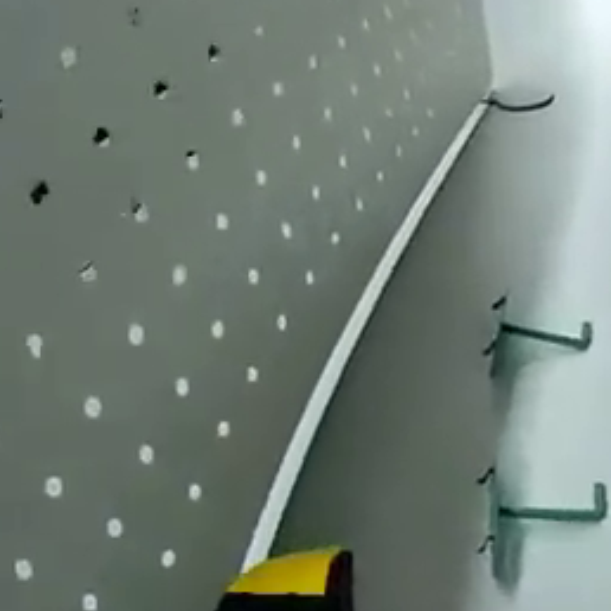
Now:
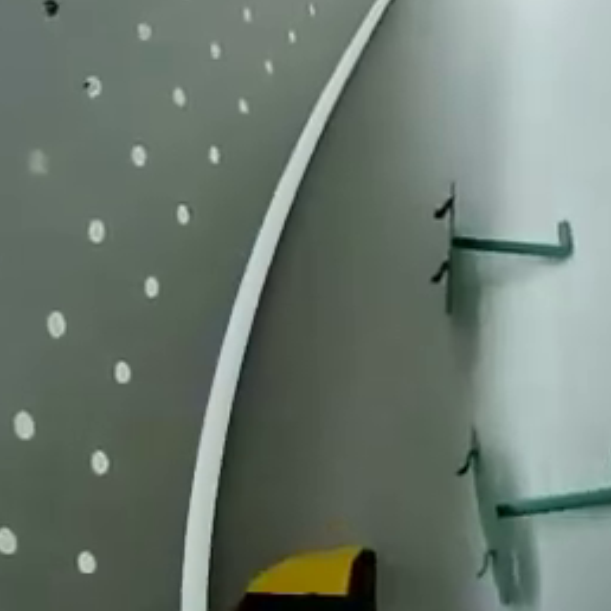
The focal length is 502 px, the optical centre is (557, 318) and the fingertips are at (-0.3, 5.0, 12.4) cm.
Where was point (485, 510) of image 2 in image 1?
[493, 508]
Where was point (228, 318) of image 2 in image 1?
[312, 387]
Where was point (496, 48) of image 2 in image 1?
[563, 172]
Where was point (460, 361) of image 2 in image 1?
[496, 410]
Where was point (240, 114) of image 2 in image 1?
[312, 199]
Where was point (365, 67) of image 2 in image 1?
[449, 186]
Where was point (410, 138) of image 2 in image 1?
[480, 246]
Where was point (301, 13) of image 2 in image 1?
[380, 115]
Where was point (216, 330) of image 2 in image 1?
[299, 394]
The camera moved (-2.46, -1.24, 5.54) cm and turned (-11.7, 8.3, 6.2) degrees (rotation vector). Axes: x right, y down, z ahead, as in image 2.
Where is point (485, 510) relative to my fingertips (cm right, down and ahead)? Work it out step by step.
In image 1: (493, 508)
Lens distortion: large, but it mostly cancels out here
With the camera's turn undone = (493, 508) rotated by (11.7, -8.3, -6.2) degrees = (438, 411)
Parallax in y = 411 - 510 = -99 px
Pixels from centre = 411 - 318 = 93 px
Depth = (focal length * move down - pixels from centre * move ahead) / parallax = (502 * (-1.24) - 93 * 5.54) / (-99) = (-622.48 - 515.22) / (-99) = -1137.7 / (-99) = 11.5 cm
Right of the camera ≈ -1.7 cm
Down from the camera ≈ 4.7 cm
From the fingertips = (right, down, depth) - fingertips = (-1.7, 4.7, 11.5) - (-0.3, 5.0, 12.4) = (-1.4, -0.3, -0.9) cm
Would closing now pinch that exact spot? yes
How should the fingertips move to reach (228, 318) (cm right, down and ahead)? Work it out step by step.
In image 1: (312, 387)
Lens distortion: too large to triangulate
Estimated depth ≈ 14.4 cm
Right of the camera ≈ -11.2 cm
Down from the camera ≈ 0.0 cm
From the fingertips = (right, down, depth) - fingertips = (-11.2, 0.0, 14.4) - (-0.3, 5.0, 12.4) = (-10.9, -5.0, 2.0) cm
Would closing now pinch that exact spot? no
